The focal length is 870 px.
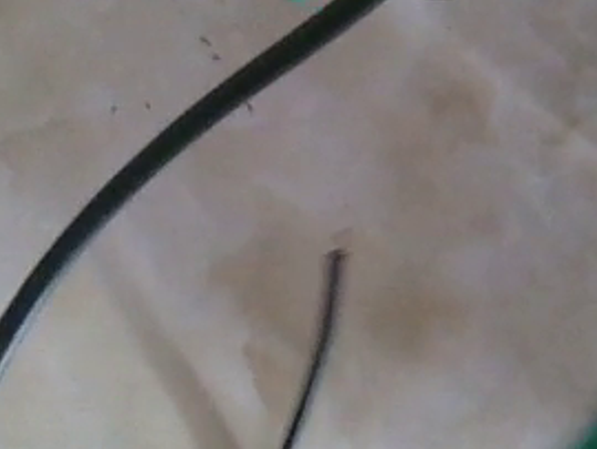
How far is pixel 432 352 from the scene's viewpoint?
0.687 ft

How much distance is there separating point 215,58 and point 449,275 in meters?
0.079

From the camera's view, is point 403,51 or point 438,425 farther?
point 403,51

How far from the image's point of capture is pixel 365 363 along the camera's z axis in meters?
0.198

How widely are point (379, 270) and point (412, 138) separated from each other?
0.139ft

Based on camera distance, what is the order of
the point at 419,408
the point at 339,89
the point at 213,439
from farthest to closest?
the point at 339,89, the point at 419,408, the point at 213,439

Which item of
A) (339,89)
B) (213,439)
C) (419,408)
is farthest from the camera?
(339,89)

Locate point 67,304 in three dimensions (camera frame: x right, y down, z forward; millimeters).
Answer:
(-44, 15, 167)

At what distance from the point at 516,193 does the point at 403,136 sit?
0.040m

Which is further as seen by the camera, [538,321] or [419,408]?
[538,321]

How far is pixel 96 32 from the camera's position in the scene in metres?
0.193

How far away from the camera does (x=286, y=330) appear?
19.1 cm

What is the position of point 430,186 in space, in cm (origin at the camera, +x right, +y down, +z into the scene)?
(3.5, -1.0, 22.9)

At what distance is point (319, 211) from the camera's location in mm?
207

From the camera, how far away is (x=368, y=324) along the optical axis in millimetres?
202

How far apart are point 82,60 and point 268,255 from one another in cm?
5.8

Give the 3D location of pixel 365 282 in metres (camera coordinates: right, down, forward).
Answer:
(0.016, 0.014, 0.206)

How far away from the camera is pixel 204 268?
0.185 m

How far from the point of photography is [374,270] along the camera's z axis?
0.209 meters

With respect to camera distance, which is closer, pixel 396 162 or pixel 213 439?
pixel 213 439

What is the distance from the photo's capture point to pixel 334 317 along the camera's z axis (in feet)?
0.650
